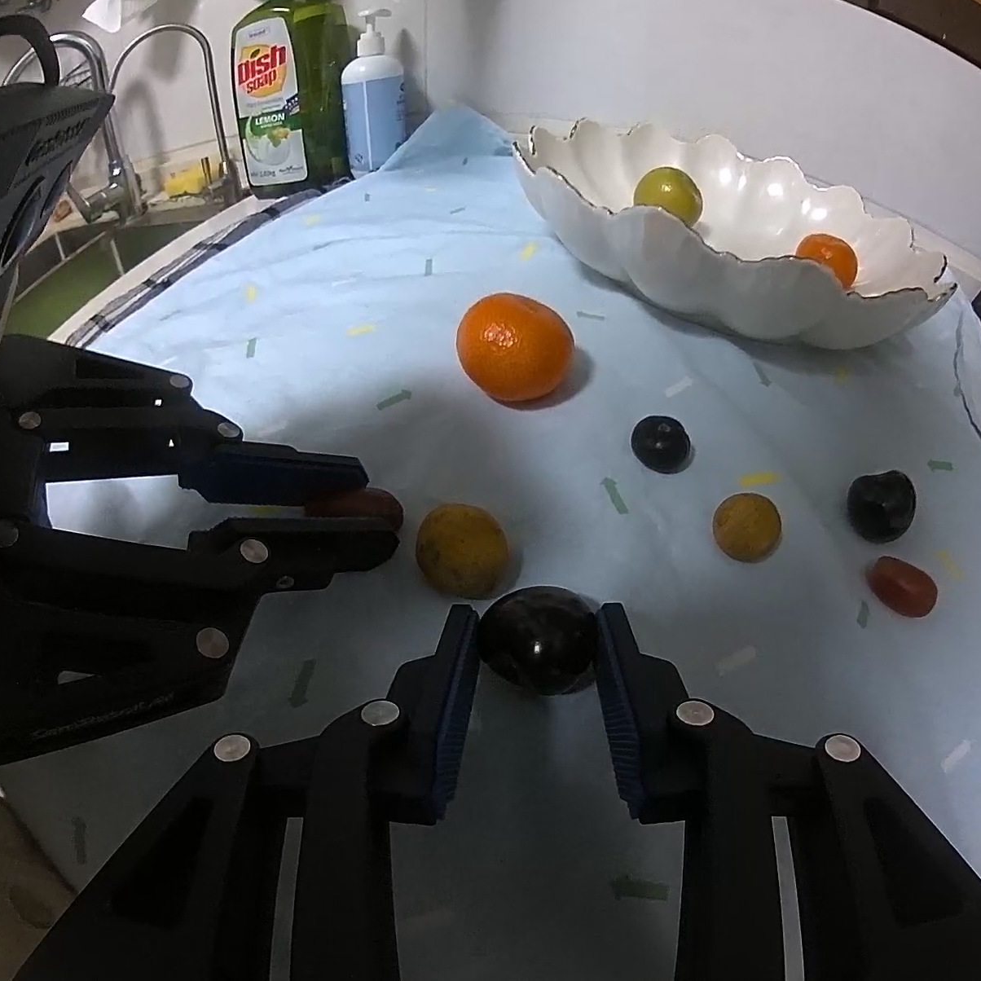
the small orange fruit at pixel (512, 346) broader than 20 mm Yes.
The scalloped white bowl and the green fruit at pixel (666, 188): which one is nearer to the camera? The scalloped white bowl is nearer.
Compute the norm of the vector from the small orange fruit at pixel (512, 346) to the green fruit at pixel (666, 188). Somewhere around 201 mm.
